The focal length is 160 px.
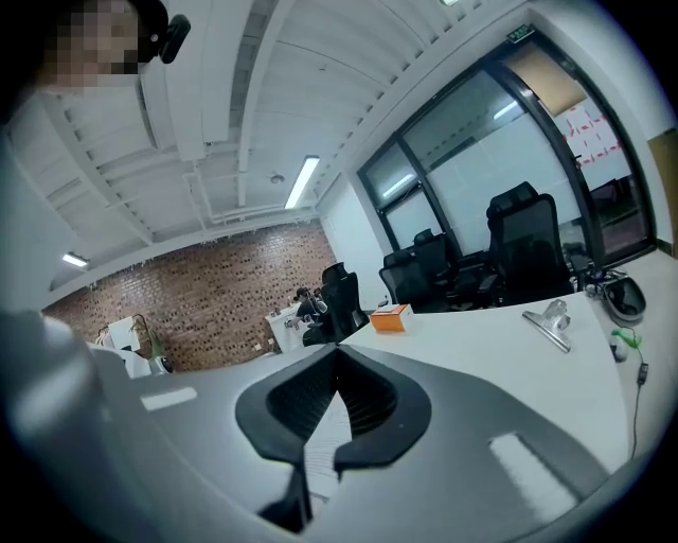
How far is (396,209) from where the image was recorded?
7.687 feet

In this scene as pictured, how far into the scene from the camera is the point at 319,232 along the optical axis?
3.479 meters

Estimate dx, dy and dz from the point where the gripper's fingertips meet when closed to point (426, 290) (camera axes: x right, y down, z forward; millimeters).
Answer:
(884, 202, 1377)

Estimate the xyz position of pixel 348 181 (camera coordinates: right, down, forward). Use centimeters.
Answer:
(14.7, -139.4, 251.0)

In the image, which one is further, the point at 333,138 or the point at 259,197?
the point at 259,197

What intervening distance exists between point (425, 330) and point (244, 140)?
211.9 centimetres

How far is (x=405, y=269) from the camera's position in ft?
5.498

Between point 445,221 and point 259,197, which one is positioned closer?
point 445,221

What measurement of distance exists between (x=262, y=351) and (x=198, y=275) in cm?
166.1

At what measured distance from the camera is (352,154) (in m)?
2.153

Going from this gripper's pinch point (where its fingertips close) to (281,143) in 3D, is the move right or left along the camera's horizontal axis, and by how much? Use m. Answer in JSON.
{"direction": "left", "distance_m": 0.746}

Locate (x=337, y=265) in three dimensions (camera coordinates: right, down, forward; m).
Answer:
(-0.018, 0.008, 1.553)

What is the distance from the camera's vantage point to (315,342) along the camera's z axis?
1.692 meters

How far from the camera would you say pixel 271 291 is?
270.5cm

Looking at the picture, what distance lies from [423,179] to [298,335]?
3033 mm

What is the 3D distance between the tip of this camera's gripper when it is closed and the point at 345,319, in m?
1.498

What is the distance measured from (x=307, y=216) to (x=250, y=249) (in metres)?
1.384

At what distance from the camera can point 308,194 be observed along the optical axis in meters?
3.083

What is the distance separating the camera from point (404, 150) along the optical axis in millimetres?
1881

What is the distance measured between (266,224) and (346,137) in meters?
2.069

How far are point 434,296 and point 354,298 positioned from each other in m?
0.813

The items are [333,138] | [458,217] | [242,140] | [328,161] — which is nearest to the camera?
[242,140]

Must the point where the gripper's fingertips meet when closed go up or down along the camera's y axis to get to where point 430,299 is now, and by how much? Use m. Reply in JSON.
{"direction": "down", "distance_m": 0.297}

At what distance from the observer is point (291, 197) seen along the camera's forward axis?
2.345 metres

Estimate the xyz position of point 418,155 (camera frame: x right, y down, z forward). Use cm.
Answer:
(108.6, -149.0, 179.7)

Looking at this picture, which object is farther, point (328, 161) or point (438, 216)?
point (328, 161)

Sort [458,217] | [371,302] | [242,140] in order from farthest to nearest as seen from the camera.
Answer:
[371,302] > [458,217] > [242,140]
